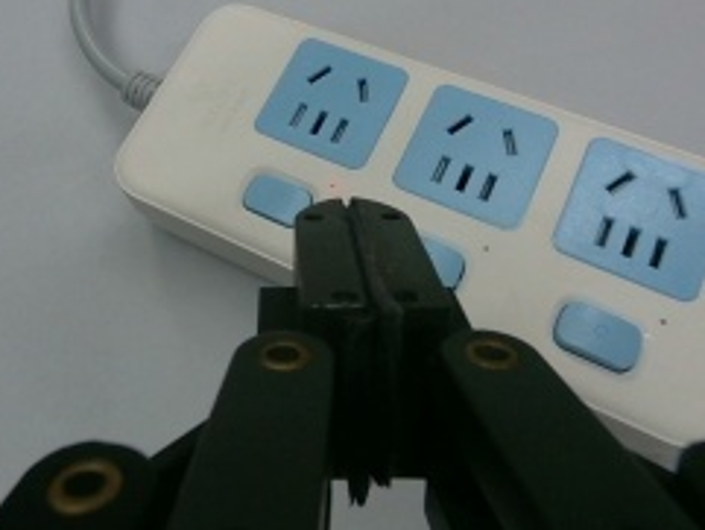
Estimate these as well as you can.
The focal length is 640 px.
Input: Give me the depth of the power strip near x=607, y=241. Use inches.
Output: Around 6in.
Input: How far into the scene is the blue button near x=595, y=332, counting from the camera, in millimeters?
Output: Around 143mm.
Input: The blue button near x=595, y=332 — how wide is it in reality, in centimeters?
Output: 1cm wide.
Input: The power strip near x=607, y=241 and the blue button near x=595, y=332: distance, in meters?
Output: Approximately 0.02m.
